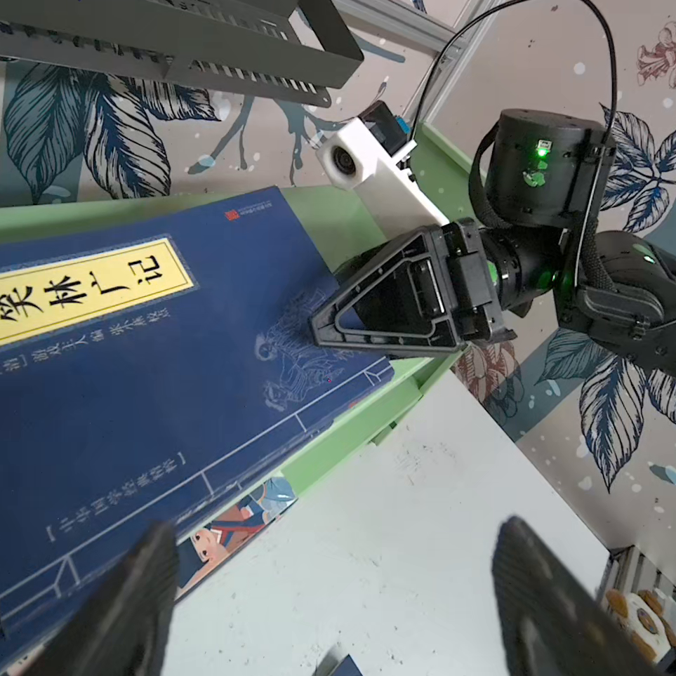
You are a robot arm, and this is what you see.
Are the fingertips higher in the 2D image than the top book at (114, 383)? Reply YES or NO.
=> NO.
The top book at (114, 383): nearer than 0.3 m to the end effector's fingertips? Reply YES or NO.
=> YES.
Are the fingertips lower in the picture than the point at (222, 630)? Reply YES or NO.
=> NO.
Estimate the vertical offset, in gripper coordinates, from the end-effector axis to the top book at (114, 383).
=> Down by 0.043 m.
